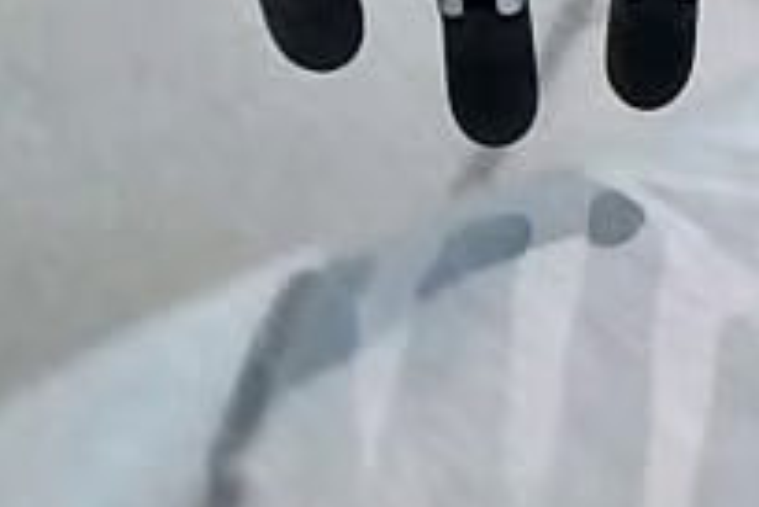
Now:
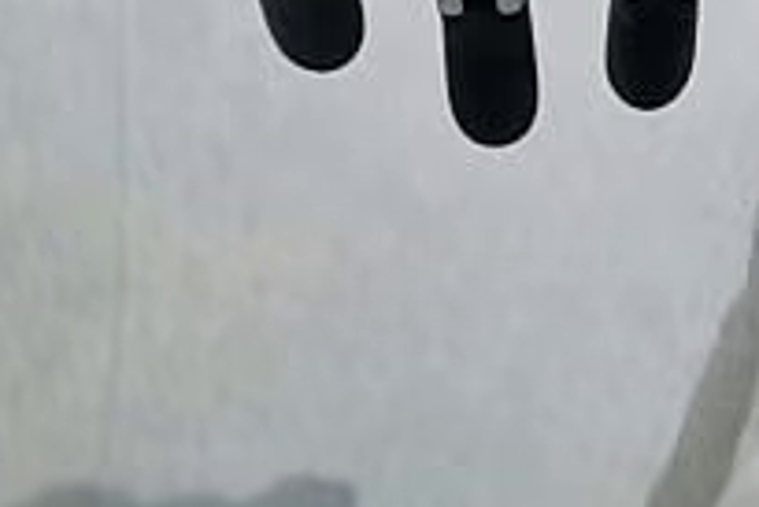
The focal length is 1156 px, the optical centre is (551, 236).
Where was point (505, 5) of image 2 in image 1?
on the gripper
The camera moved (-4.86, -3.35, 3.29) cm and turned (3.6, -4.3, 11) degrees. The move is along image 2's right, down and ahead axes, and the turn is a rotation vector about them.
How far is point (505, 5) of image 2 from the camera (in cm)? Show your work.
Match in image 1: it moves with the camera, so can't triangulate
Depth: about 16.3 cm
